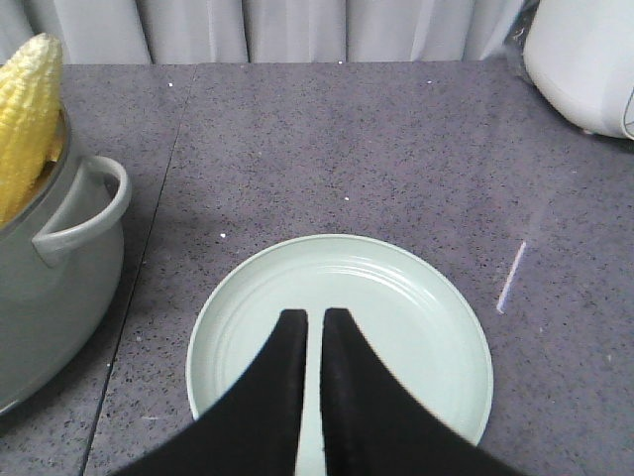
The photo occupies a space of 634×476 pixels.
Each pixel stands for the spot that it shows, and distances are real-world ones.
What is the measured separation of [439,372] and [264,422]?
0.939 ft

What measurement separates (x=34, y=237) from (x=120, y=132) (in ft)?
0.98

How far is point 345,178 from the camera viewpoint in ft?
1.60

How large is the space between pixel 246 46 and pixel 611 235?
0.47 m

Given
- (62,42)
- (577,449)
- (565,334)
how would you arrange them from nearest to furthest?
(577,449) < (565,334) < (62,42)

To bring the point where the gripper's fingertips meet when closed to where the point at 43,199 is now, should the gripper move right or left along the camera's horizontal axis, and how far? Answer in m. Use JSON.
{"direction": "left", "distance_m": 0.148}

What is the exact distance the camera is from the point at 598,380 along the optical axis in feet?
1.12

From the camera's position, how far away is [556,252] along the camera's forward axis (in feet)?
1.38

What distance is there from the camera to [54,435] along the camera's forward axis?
315 mm

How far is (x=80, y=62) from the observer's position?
641 millimetres

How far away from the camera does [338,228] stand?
1.436 ft

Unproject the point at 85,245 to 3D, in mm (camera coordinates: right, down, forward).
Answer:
(-143, 14, 308)

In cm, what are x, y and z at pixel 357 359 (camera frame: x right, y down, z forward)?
(0.7, 2.5, 9.2)

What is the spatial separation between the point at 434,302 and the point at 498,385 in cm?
6.8

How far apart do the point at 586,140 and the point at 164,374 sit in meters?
0.47

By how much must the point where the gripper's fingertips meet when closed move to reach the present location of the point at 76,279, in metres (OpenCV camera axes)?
(-0.147, 0.005, 0.186)

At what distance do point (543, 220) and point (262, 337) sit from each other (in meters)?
0.27

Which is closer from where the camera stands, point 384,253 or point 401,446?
point 401,446

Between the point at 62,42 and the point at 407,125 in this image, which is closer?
the point at 407,125

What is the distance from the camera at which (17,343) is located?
279 millimetres

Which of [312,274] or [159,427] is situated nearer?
[159,427]

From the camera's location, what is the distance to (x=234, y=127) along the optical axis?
548 mm

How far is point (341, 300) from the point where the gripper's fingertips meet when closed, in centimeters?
25.6

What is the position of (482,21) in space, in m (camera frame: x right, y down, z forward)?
(0.207, -0.250, 0.621)

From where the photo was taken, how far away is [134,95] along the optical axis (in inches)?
23.31

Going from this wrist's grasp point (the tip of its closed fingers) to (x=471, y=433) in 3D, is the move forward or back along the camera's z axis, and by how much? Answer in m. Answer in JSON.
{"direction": "forward", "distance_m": 0.172}

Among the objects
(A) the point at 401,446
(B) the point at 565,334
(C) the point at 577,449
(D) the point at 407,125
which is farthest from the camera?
(D) the point at 407,125
